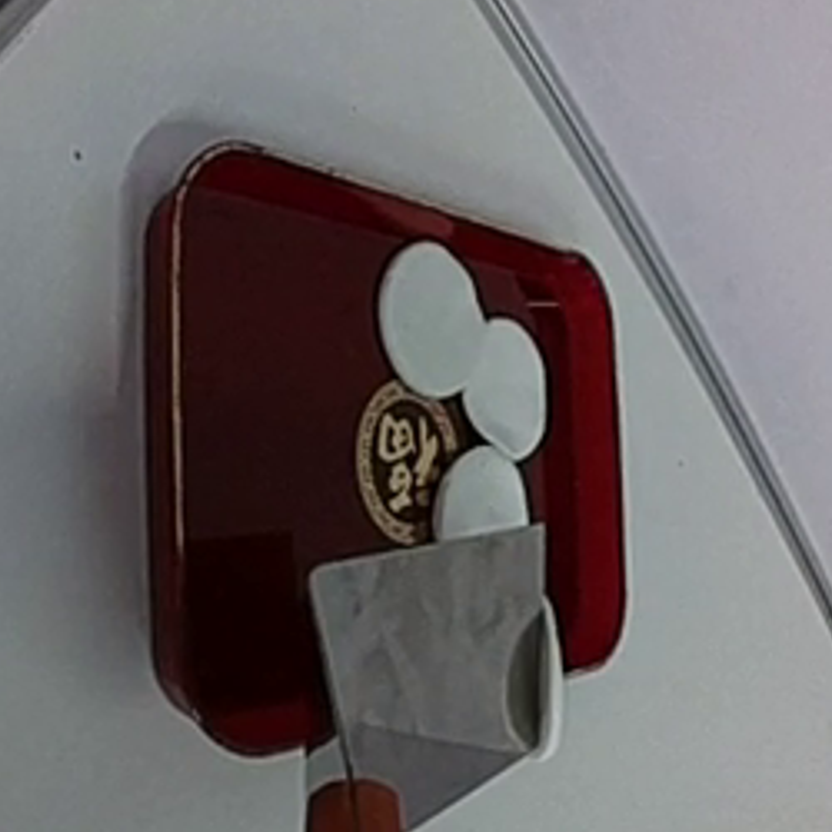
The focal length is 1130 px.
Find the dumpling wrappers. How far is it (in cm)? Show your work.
Pixel: (427, 314)
Endpoints: (409, 248), (451, 395)
Size in pixels = sqrt((451 - 409)^2 + (395 - 248)^2) = 153 px
True size: about 5.4 cm
Distance = focal length * true size / size in pixels = 1130 * 5.4 / 153 = 39.9 cm
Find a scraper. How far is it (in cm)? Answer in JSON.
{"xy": [434, 670], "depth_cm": 22.6}
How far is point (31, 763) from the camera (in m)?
0.264
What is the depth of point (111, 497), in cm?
29.3
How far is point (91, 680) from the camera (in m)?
0.281
